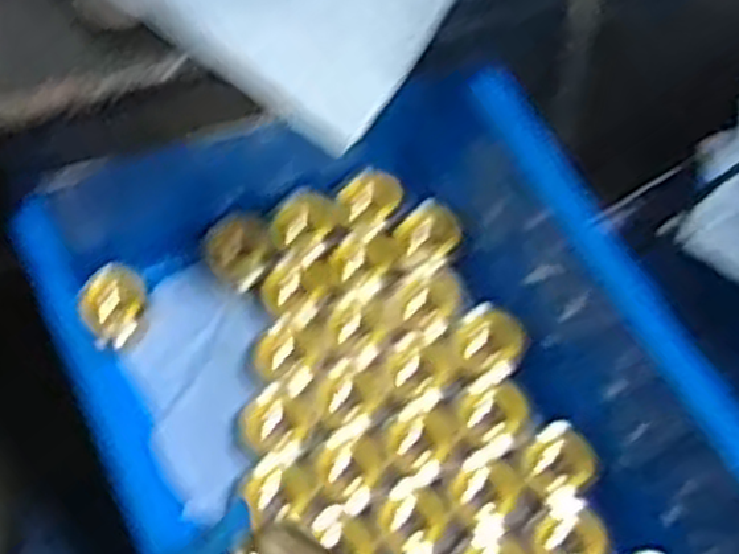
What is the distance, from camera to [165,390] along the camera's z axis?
0.568 metres

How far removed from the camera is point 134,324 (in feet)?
1.873

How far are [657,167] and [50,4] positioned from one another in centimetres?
45.1

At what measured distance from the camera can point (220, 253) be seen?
58.6 centimetres

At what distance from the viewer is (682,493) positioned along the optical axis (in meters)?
0.538

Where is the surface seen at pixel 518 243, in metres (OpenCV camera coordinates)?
(0.081, -0.017, 0.599)

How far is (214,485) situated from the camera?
1.743ft

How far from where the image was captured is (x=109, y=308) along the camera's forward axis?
552mm

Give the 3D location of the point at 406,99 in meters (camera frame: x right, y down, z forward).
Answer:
(0.017, -0.100, 0.594)

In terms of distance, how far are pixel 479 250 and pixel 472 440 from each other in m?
0.119

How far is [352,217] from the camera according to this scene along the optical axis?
0.618m

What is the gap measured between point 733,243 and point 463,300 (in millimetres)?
176

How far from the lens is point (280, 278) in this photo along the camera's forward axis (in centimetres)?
56.8

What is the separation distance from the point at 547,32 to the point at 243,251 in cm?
19.9

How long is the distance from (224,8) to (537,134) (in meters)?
0.179

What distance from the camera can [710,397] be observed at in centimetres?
46.5

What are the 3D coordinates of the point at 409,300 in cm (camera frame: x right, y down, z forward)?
(2.0, 1.5, 59.4)

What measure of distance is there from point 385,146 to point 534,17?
10.9 cm
